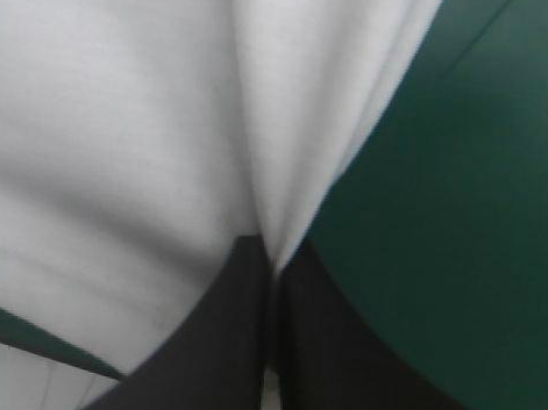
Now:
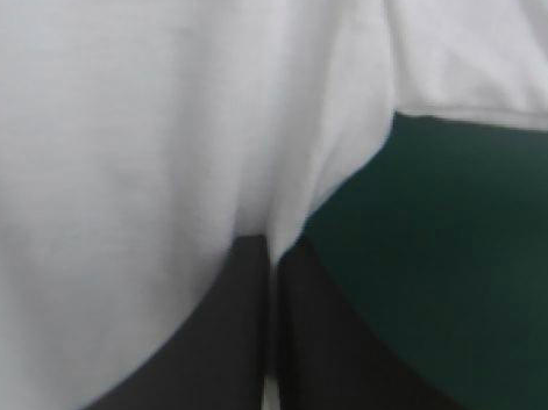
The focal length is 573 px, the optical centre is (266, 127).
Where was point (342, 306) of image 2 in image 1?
on the gripper
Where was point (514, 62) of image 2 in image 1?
out of view
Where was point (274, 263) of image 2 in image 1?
on the gripper
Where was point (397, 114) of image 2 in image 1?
out of view
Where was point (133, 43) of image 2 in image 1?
out of view
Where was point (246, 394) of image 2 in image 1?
on the gripper
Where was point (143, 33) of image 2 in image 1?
out of view
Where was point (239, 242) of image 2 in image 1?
on the gripper
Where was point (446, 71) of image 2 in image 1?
out of view
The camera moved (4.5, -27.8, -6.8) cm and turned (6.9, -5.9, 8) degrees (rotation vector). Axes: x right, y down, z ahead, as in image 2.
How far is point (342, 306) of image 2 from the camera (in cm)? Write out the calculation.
In image 1: it moves with the camera, so can't triangulate
Depth by eye ≈ 9.0 cm
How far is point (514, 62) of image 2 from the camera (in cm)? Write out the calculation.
In image 1: out of view, so can't triangulate
Depth by eye ≈ 11.6 cm
